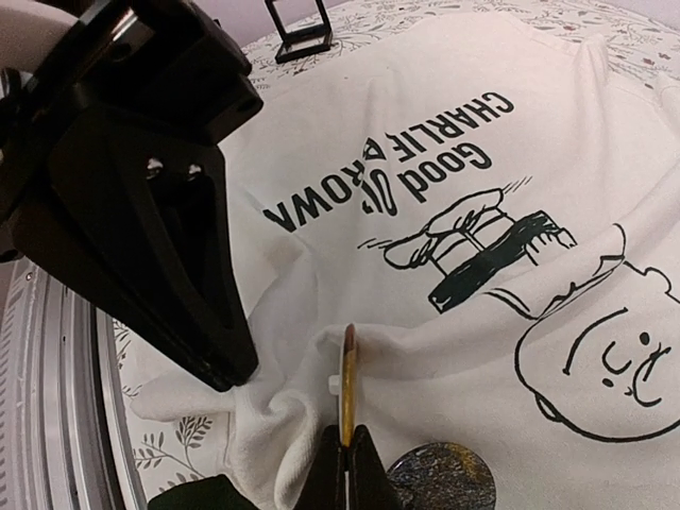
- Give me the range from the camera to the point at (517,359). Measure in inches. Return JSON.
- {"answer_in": 5.1}
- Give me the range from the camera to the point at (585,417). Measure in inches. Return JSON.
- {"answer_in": 4.2}
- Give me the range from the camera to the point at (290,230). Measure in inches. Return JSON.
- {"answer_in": 8.4}
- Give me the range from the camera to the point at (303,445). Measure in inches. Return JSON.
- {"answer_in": 3.2}
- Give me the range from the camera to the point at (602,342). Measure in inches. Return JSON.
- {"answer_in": 4.8}
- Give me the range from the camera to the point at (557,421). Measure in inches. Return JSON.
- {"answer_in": 4.4}
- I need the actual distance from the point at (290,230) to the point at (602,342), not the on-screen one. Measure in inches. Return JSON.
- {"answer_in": 6.9}
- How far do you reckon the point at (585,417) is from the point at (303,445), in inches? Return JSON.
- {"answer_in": 4.2}
